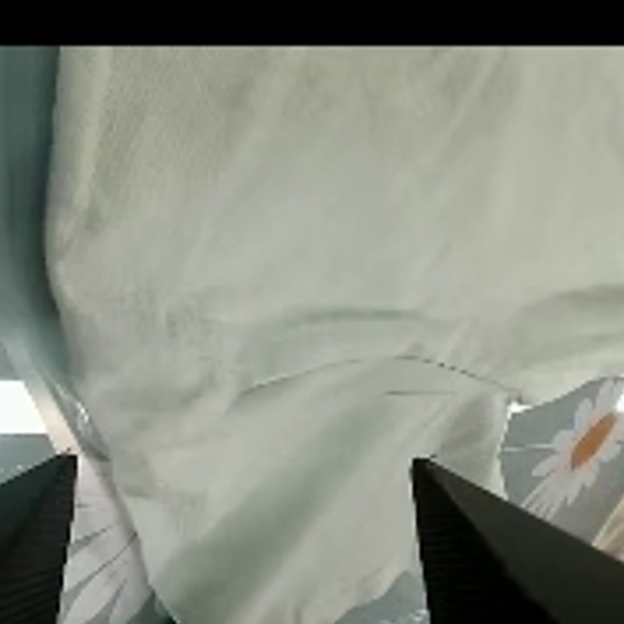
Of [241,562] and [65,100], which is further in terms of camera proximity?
[241,562]

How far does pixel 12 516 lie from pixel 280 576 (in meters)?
0.250

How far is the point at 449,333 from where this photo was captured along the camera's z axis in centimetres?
32.0

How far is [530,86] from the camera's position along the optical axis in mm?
272

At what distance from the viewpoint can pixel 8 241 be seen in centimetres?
17.2

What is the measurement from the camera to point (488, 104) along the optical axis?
26.3cm

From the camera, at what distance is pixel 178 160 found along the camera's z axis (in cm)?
19.3

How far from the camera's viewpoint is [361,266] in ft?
0.859

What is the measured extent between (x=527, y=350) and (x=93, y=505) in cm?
21.2

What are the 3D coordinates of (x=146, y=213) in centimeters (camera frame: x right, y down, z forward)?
(-3.8, -2.3, 19.4)

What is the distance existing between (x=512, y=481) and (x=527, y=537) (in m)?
0.371

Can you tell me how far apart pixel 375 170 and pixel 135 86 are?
0.087 meters

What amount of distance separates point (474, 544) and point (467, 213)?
20.8cm

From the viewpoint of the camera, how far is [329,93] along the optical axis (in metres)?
0.215

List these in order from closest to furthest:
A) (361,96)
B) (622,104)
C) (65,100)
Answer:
(65,100) < (361,96) < (622,104)

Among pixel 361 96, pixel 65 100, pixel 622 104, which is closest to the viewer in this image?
pixel 65 100

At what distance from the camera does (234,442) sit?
261mm

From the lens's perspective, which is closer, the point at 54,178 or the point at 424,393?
the point at 54,178

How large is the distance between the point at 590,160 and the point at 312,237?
137mm

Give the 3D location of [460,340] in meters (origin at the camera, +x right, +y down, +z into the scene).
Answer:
(0.056, 0.011, 0.328)

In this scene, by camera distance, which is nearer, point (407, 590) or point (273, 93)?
point (273, 93)

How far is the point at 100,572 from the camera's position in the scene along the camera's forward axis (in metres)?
0.248

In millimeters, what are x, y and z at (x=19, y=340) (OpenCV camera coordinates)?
(-66, 6, 186)
